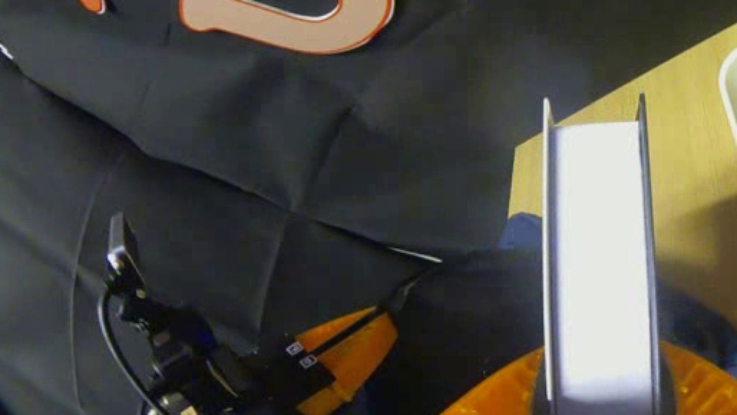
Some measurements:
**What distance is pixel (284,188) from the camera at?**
34.4 in

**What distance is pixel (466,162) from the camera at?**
33.9 in

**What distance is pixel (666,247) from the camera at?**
18.6 in

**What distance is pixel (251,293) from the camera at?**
35.7 in

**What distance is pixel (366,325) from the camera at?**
14.6 in

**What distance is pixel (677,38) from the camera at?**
18.4 in

